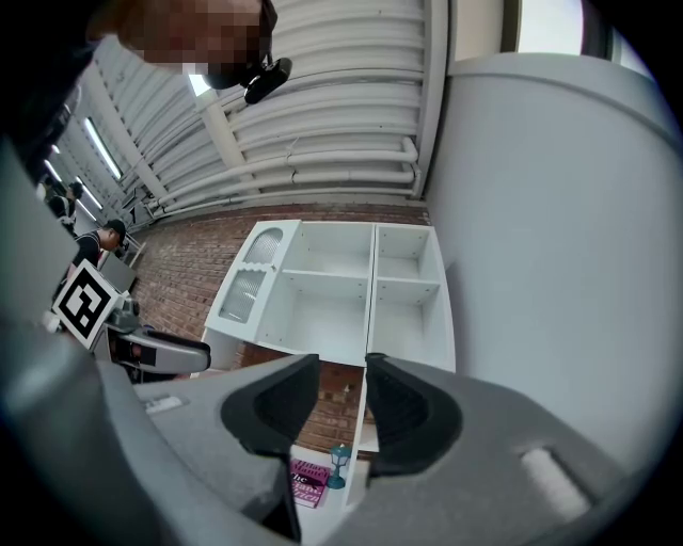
From this vantage point, how far off is the spot at pixel 270,141? Answer in centimeters. Answer: ~123 cm
From this vantage point, how far off is the spot at pixel 236,275? Answer in centimeters. Answer: ~69 cm
From this vantage point, how far off is the spot at pixel 242,241? Answer in centimeters. Answer: ~128 cm
From this vantage point, how far off is the spot at pixel 330,125? Answer in centimeters. Answer: ~110 cm
From this vantage point, how far off is the spot at pixel 234,258? Answer in centimeters. Answer: ~118 cm
From this vantage point, how far off is the spot at pixel 356,139? Answer in centimeters. Answer: ~121 cm
